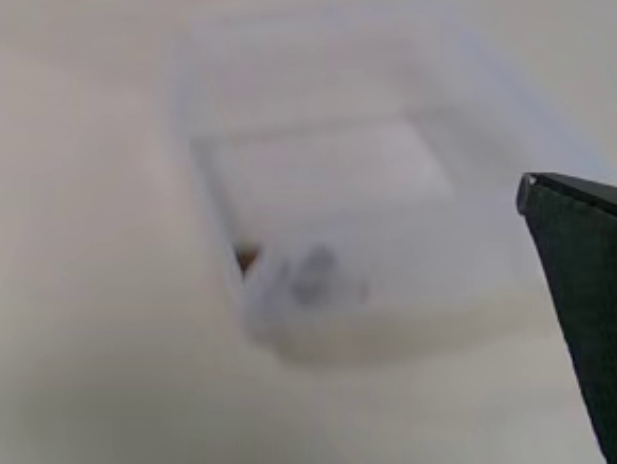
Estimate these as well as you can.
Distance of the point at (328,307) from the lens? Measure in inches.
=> 9
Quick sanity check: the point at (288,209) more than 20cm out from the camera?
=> Yes.
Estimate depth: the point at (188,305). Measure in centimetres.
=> 24
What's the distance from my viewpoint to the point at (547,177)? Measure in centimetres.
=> 10
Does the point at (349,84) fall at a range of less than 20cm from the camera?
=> No.
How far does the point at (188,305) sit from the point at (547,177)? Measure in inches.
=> 6
